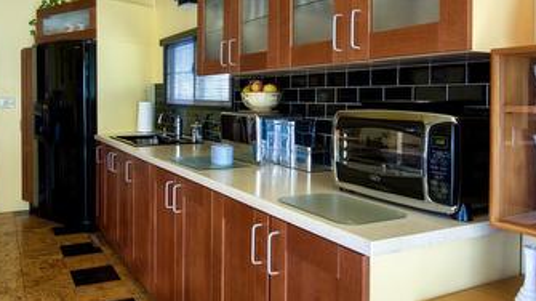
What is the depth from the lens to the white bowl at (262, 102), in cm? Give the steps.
Edges: (240, 96), (280, 96)
Actual size across the view ≈ 21.1 cm
Apparent size = 280 - 240 = 40 px
Focal length ≈ 480 px
Depth = focal length × actual size / apparent size = 480 × 21.1 / 40 = 253.2 cm
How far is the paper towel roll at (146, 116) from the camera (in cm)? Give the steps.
Edges: (146, 100), (145, 133)
Actual size across the view ≈ 29.5 cm
Apparent size = √((146 - 145)² + (133 - 100)²) = 33 px
Depth = focal length × actual size / apparent size = 480 × 29.5 / 33 = 429.1 cm
